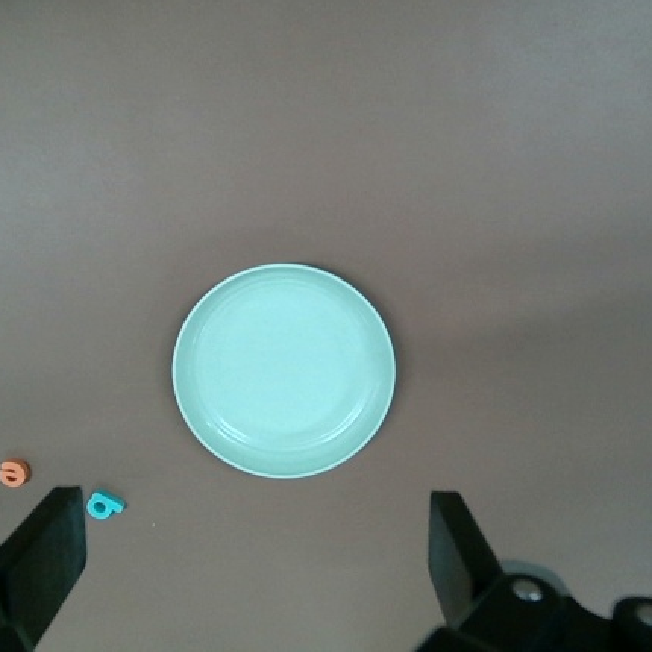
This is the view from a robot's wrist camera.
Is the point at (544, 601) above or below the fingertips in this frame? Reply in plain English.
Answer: In the frame, the point at (544, 601) is below the fingertips.
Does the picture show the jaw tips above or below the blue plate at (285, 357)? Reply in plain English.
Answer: The jaw tips appear below the blue plate at (285, 357) in the picture.
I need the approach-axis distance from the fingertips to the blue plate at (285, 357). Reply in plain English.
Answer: Moving straight along its axis, the tool tip reaches the level of the blue plate at (285, 357) after 37.4 centimetres.
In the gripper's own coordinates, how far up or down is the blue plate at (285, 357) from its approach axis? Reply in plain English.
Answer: The up/down move of the end effector in its own frame that lines it up with the blue plate at (285, 357) is 4.5 centimetres down.
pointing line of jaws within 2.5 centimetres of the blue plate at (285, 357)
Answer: No
